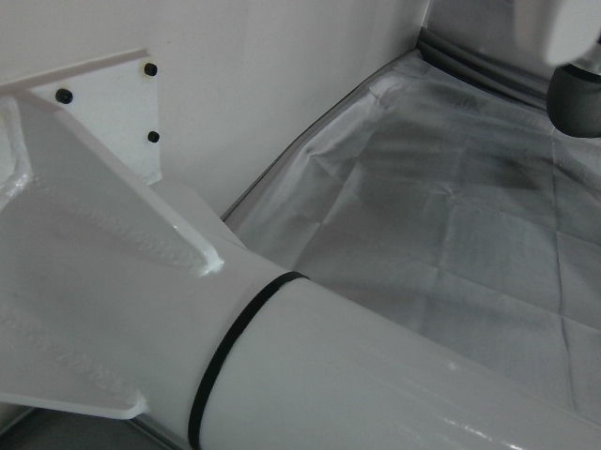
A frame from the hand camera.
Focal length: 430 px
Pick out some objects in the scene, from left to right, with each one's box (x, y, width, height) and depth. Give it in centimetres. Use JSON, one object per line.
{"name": "white metal bracket", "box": [29, 53, 133, 131], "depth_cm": 33.6}
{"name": "gray fabric sheet", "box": [227, 52, 374, 371], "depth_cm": 74.7}

